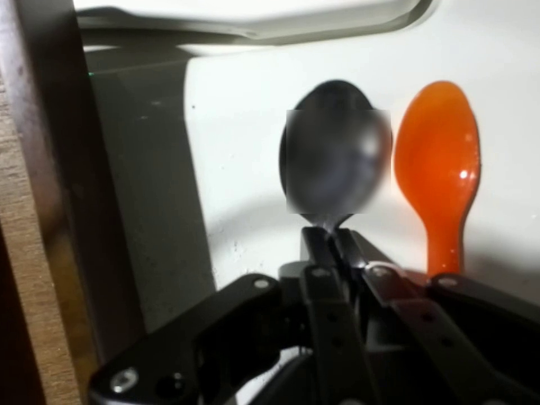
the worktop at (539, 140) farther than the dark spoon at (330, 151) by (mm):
29
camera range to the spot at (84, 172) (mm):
136
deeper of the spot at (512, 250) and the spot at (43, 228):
spot at (512, 250)
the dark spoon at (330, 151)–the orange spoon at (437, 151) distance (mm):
49
